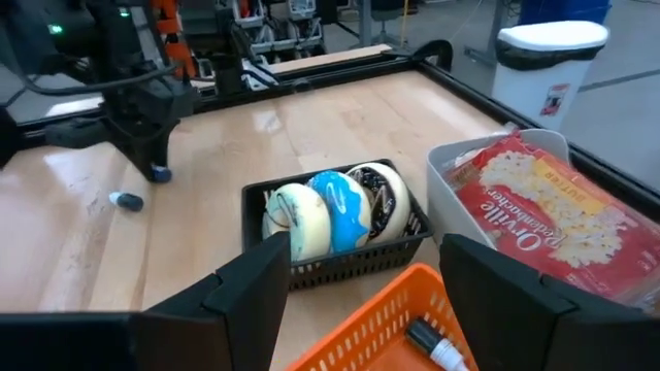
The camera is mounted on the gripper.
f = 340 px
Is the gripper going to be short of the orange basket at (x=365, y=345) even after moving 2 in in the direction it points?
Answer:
Yes.
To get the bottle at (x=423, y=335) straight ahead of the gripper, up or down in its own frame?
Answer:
down
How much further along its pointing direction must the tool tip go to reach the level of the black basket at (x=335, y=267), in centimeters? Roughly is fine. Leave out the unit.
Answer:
13
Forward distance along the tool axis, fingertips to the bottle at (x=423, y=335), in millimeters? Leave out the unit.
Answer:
87
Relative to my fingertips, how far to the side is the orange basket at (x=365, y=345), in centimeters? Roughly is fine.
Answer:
right 1
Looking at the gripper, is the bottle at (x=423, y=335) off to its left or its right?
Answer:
right
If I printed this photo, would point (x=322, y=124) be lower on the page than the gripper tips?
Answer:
No.
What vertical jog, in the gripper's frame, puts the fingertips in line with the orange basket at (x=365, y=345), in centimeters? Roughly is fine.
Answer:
down 12
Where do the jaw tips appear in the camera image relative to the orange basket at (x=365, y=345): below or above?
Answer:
Above.
